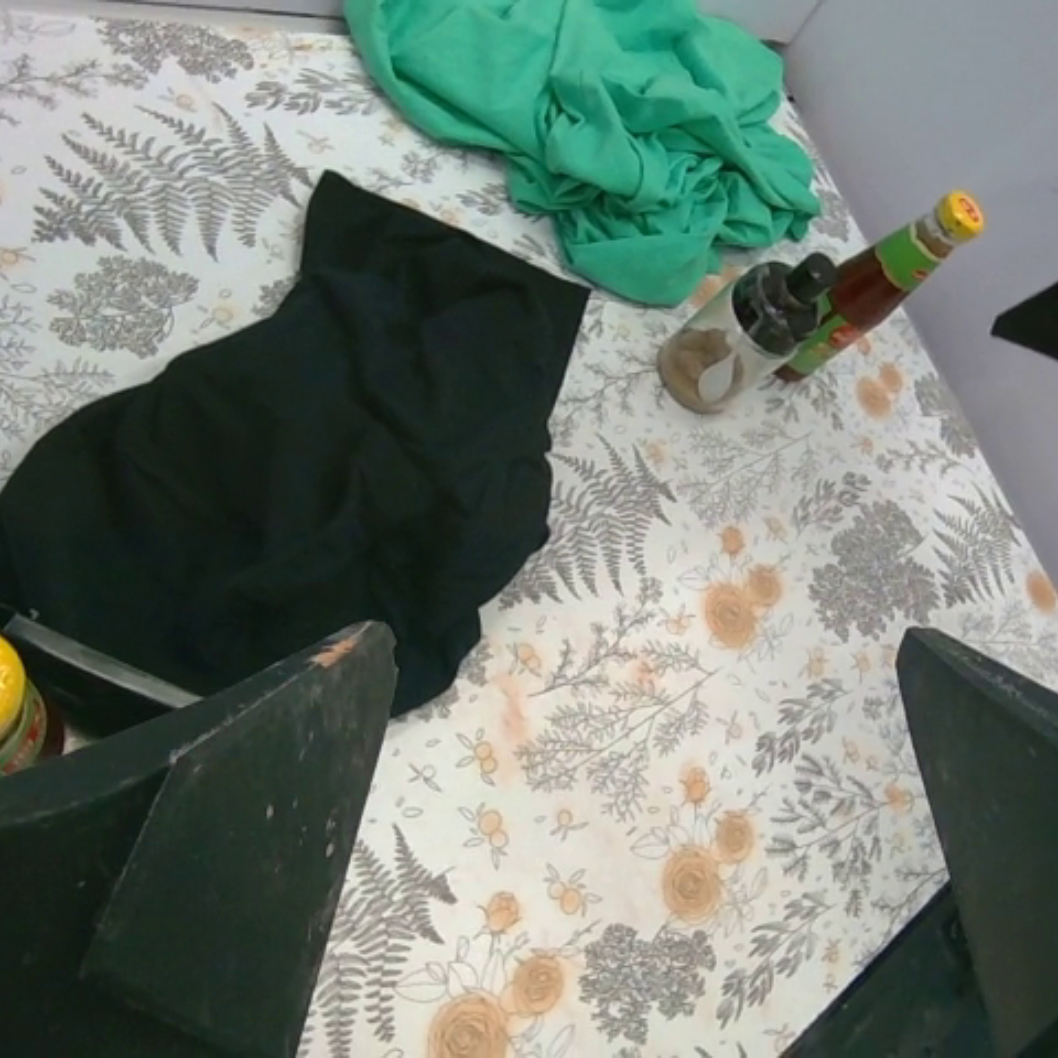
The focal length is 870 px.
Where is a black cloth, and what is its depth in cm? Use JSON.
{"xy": [329, 468], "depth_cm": 39.4}
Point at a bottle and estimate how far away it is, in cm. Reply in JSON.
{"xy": [882, 274], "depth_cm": 59.5}
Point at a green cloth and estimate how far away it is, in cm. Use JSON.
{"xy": [629, 109], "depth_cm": 60.3}
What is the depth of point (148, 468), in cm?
39.6
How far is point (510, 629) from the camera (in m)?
0.49
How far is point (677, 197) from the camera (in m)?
0.61
